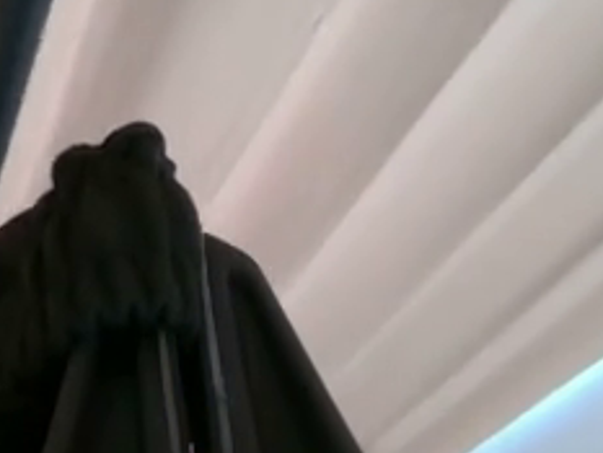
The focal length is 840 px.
**Question:** What's the distance from my viewpoint to pixel (417, 216)?
**Answer:** approximately 0.814 metres

**Question:** Is pixel (234, 34) more remote from the camera than pixel (467, 386)? (Y/N)
**Answer:** N

**Question:** How far away does pixel (210, 146) sit from the point where this was shot?
**Answer:** approximately 0.633 metres

**Question:** Which one is closer to the lens, pixel (459, 182) or pixel (200, 73), in this image?
**Answer:** pixel (200, 73)

**Question:** depth of pixel (381, 34)
**Answer:** approximately 0.614 metres

**Question:** Between pixel (459, 182) and pixel (234, 34), what's the distance?
**Answer:** approximately 0.303 metres

